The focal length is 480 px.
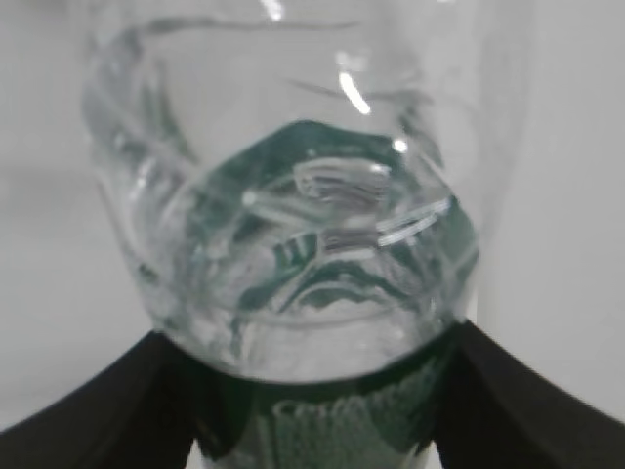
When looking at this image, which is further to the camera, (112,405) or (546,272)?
(546,272)

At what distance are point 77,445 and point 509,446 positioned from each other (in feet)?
0.201

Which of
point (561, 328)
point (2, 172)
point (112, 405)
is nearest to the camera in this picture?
point (112, 405)

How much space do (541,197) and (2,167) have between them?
0.348 metres

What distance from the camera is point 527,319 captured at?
15.91 inches

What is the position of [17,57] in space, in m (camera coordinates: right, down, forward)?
(-0.119, -0.064, 0.194)

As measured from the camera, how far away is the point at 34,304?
20.0 cm

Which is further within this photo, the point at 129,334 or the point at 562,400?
the point at 129,334

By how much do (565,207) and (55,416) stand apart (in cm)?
38.6

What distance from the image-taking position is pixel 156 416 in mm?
83

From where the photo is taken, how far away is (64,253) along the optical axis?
0.685ft

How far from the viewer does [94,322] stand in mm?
218

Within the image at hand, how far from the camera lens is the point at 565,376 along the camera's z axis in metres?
0.387

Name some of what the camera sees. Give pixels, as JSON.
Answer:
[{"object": "bottle", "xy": [304, 225]}]

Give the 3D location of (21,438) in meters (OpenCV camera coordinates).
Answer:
(-0.039, 0.029, 0.064)

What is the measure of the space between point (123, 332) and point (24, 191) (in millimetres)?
77

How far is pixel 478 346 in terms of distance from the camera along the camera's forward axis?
94mm

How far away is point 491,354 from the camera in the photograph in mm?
91
